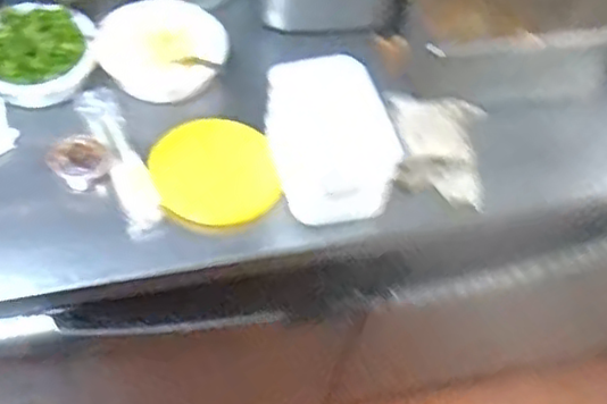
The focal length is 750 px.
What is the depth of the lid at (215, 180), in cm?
97.7
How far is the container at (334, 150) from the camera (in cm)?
92.0
